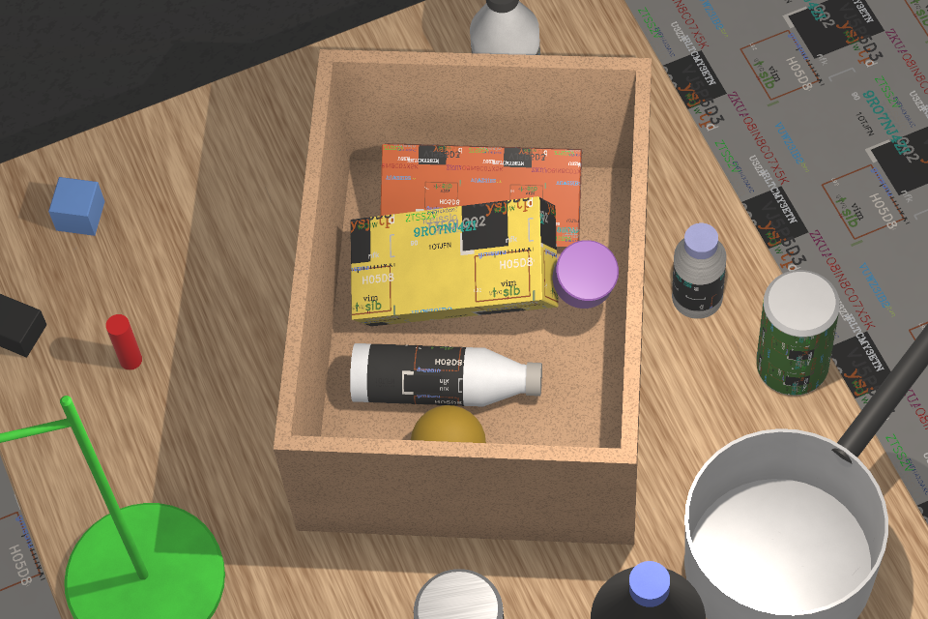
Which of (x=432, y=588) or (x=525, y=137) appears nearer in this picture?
(x=432, y=588)

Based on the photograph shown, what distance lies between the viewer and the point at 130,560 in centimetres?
211.3

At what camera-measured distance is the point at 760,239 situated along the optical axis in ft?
7.39

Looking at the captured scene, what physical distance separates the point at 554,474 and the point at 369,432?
0.24 meters

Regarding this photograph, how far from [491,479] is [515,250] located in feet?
0.75

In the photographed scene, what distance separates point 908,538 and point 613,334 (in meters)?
0.33

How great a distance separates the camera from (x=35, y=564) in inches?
112.94

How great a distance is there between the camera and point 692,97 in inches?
123.50

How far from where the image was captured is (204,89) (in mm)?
2365

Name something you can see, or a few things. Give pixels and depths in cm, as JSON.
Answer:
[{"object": "cylinder", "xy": [124, 341], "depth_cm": 217.2}, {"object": "box", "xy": [453, 262], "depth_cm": 215.1}]

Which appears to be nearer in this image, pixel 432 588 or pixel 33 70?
pixel 432 588

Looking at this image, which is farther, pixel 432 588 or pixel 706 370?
pixel 706 370

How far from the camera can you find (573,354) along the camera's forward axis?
2.20m

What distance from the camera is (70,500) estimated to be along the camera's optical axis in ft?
7.08

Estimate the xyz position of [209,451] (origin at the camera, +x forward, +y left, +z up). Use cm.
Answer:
(217.6, 23.1, -12.8)

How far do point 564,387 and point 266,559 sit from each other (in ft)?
1.02

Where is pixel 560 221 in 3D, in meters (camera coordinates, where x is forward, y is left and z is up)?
(2.215, -0.089, 0.081)

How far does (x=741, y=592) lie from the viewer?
2.08 m
